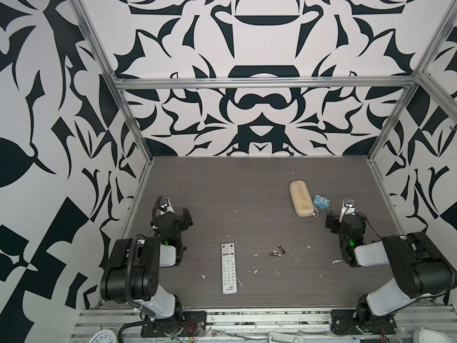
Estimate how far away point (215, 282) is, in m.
0.837
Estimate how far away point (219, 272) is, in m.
0.856
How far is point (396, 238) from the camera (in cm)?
52.4
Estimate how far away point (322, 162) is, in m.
1.256
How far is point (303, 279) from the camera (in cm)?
84.7
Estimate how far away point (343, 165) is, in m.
1.235
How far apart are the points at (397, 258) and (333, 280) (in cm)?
39.3
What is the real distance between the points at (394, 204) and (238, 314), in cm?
84.4
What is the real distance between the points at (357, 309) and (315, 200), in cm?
45.7
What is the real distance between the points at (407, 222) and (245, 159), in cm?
80.1
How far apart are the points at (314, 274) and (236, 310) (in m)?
0.301
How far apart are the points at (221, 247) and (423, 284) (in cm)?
63.4
